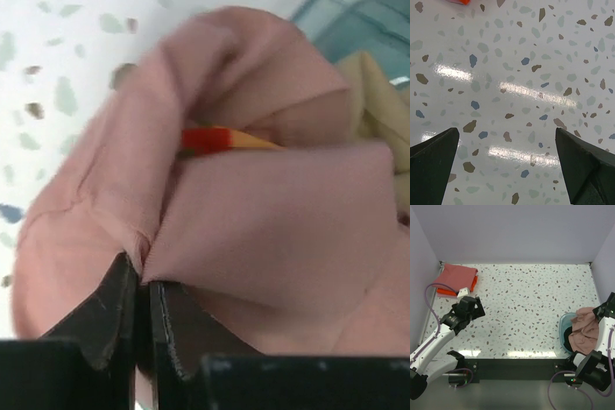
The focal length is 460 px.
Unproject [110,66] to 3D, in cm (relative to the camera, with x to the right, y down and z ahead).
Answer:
(-5.8, -8.4, 27.3)

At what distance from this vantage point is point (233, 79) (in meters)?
0.156

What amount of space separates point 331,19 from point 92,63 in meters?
0.149

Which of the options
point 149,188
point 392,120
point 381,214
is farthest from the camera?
point 392,120

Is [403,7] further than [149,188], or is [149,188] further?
[403,7]

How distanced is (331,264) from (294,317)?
0.021m

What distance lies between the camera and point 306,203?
145 mm

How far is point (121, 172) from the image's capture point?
0.434 ft

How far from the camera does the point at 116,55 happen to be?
27.1 centimetres

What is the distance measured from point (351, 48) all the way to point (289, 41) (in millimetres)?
82

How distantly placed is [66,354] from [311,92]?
5.94 inches

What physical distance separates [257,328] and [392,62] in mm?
172

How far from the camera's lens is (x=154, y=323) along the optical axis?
0.289 feet

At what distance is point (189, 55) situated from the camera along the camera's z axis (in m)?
0.144

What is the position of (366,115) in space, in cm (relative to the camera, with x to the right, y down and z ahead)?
(7.3, -4.1, 22.0)

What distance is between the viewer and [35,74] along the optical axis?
28.3cm

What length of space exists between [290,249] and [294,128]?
0.168 ft

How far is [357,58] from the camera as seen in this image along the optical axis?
0.210 metres

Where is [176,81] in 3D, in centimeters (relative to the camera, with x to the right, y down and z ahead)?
(-0.9, -3.8, 13.9)

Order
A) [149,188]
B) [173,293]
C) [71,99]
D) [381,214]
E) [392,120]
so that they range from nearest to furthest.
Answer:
[173,293], [149,188], [381,214], [392,120], [71,99]

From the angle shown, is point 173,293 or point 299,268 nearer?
point 173,293

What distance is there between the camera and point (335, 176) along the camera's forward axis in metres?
0.150

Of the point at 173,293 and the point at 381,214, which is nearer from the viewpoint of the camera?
the point at 173,293
